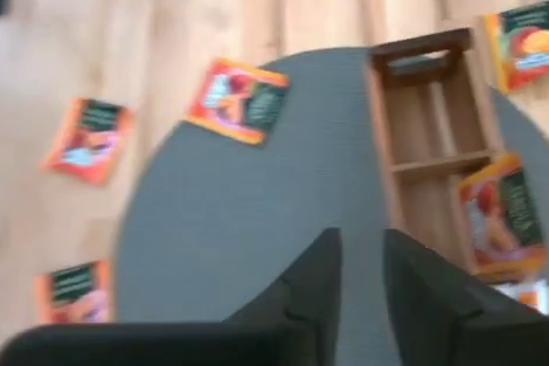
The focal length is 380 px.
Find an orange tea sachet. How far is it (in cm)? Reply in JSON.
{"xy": [533, 30], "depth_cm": 29.8}
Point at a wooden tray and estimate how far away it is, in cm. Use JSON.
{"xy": [437, 135], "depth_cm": 29.3}
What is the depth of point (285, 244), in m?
0.298
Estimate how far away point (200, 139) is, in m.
0.334
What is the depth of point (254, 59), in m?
0.346
